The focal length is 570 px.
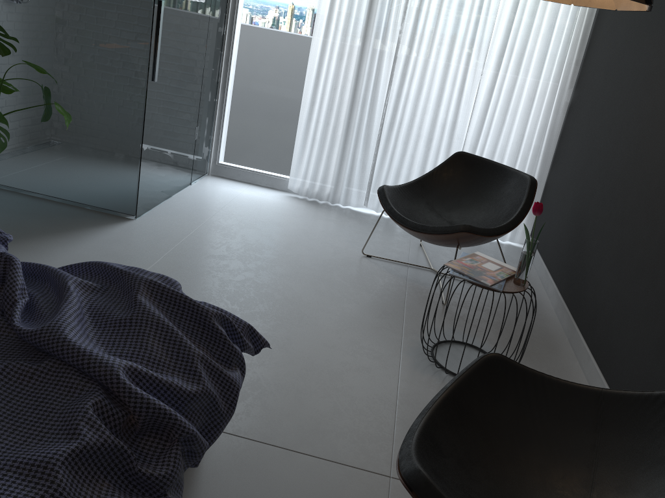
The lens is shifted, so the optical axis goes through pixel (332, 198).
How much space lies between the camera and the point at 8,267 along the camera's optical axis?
140 centimetres

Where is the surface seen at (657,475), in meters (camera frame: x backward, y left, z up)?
(-1.43, -0.81, -0.70)

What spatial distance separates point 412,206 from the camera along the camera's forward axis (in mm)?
3521

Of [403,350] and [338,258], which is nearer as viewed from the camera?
[403,350]

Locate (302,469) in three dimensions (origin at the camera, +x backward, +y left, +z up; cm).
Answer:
(-178, 9, -85)

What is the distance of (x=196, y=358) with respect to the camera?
1302 mm

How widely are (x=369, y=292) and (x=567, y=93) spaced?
206cm

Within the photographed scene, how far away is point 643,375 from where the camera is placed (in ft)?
6.97

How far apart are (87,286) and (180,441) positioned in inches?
19.1

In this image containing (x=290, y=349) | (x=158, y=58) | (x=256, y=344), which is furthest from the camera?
(x=158, y=58)

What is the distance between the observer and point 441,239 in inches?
120

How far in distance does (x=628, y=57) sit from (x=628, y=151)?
0.61 metres

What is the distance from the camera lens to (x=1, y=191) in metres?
3.48

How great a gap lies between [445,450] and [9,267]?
119 cm

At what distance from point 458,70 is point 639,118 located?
59.5 inches

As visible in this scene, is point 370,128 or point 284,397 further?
point 370,128

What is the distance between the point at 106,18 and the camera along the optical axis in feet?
10.3

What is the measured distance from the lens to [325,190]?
4382 millimetres

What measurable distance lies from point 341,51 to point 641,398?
3.04 m

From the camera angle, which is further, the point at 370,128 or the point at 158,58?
the point at 370,128

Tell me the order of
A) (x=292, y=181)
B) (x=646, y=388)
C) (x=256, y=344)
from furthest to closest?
(x=292, y=181) > (x=646, y=388) > (x=256, y=344)

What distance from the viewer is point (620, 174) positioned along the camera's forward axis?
109 inches

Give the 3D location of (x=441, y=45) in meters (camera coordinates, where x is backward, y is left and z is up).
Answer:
(-3.97, -0.76, 1.06)
